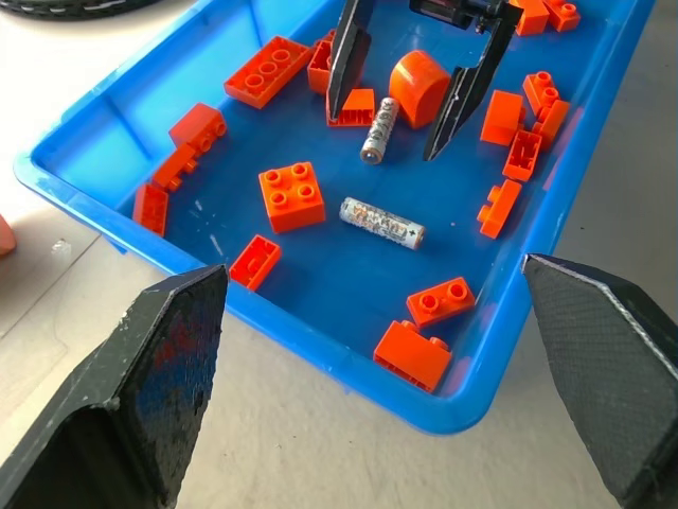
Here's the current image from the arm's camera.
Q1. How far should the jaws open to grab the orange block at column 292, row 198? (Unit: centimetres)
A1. ~3.0 centimetres

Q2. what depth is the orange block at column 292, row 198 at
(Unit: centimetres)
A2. ~22.1 centimetres

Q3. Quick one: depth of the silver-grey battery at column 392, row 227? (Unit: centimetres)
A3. ~21.6 centimetres

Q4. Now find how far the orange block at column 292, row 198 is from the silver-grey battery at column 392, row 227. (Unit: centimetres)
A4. ~5.4 centimetres

